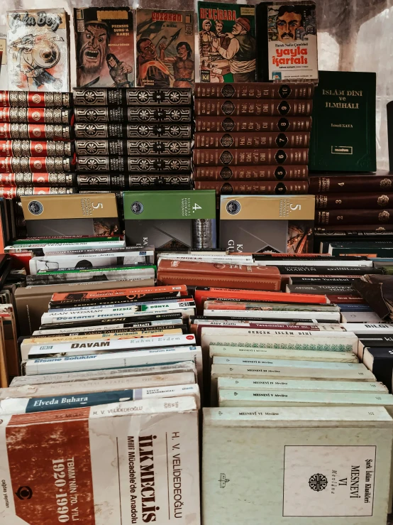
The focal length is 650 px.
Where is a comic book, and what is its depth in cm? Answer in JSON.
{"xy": [37, 50], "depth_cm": 135.7}
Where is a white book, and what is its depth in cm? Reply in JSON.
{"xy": [105, 374], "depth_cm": 84.3}
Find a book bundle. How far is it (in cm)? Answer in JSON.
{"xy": [252, 138], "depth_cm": 131.1}
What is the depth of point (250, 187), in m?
1.321
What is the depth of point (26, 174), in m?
1.319
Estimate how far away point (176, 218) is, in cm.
129.1
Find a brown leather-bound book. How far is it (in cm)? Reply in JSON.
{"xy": [218, 275], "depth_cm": 108.4}
